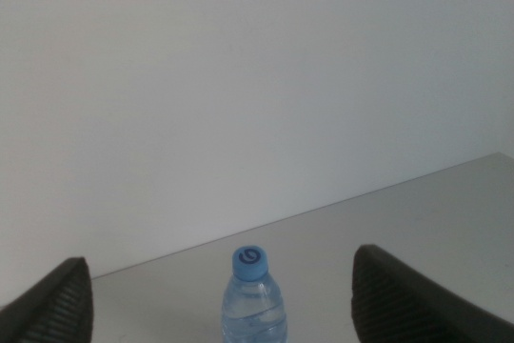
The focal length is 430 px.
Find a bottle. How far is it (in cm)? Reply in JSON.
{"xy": [254, 322], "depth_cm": 40.0}
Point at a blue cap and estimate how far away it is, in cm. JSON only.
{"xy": [249, 260], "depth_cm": 38.4}
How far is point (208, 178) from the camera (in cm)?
61.2
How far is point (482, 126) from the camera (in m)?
0.769
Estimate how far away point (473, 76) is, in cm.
70.3
